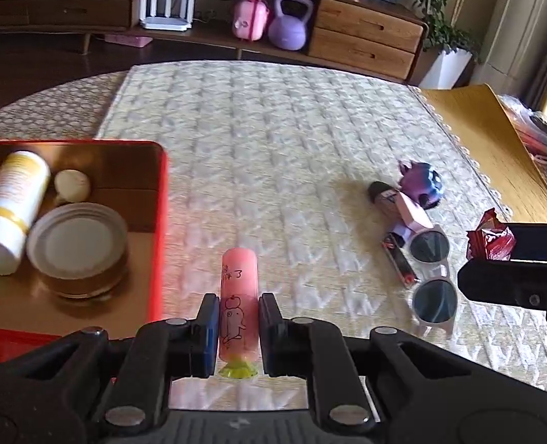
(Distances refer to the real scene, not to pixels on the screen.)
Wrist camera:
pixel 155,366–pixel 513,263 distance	13 cm
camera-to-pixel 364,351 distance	10 cm
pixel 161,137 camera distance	42 cm
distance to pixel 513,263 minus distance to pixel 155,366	5 cm
